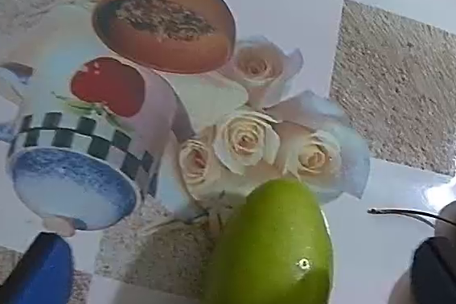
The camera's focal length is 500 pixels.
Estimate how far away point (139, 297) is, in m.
0.148
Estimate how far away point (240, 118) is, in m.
0.173
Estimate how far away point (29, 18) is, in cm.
17.1
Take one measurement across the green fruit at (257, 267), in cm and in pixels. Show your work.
Physical size ≈ 3.5 cm
Opposite edges: (212, 253), (330, 290)
Apparent size = √((330 − 212)² + (290 − 253)²) = 124 px
